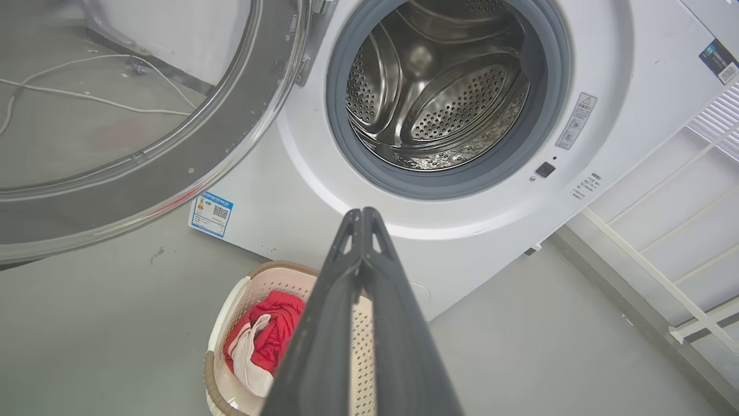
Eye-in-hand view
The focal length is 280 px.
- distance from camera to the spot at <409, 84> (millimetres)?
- ~767 millimetres
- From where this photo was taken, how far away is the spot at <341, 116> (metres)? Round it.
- ~0.44 metres
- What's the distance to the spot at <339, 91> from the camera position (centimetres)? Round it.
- ~42 centimetres
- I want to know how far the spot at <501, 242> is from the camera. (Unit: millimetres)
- ~534 millimetres
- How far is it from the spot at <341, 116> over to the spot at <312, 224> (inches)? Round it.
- ~9 inches
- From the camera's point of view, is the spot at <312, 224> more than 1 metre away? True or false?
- false
